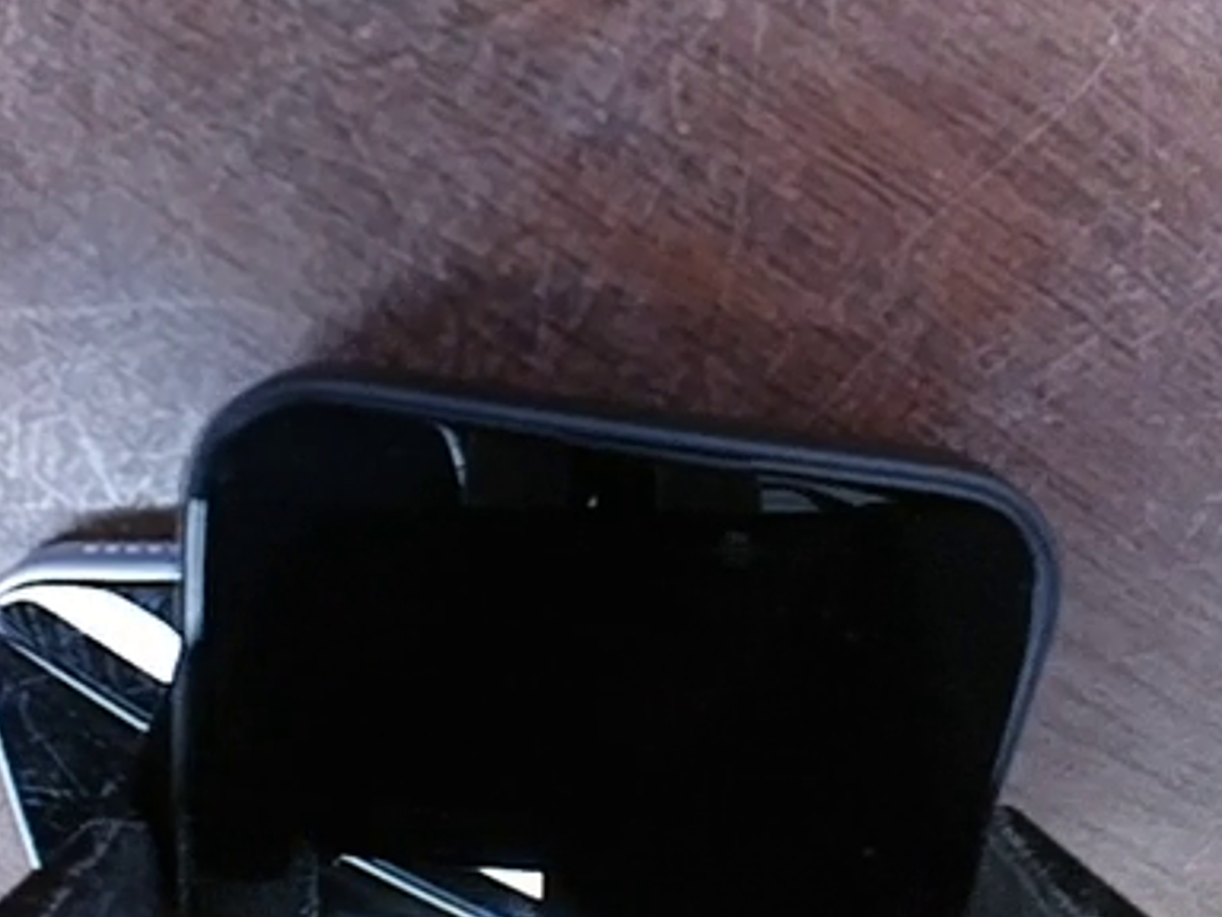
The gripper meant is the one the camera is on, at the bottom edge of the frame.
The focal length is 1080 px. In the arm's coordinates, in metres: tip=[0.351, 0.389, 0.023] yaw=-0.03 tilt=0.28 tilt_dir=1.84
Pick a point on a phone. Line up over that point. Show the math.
Phone: pixel (596, 730)
Going straight down, the gripper lands at: (555, 889)
Error right in the picture: about 0.004 m
Error up in the picture: about 0.021 m
Picture right, in the arm's axes = (cos(yaw), sin(yaw)) = (cos(-0.03), sin(-0.03)) = (1.000, -0.030)
Picture up, in the arm's axes = (-sin(yaw), cos(yaw)) = (0.030, 1.000)
Move = error right * picture right + error up * picture up = 0.004 * (1.000, -0.030) + 0.021 * (0.030, 1.000) = (0.005, 0.021) m
Target = tip + move = (0.351, 0.389) + (0.005, 0.021) = (0.356, 0.410) m
Length of the move = sqrt(0.005^2 + 0.021^2) = 0.022 m
Lined up before moving (within 0.02 m)? 0.022 >= 0.02, so no
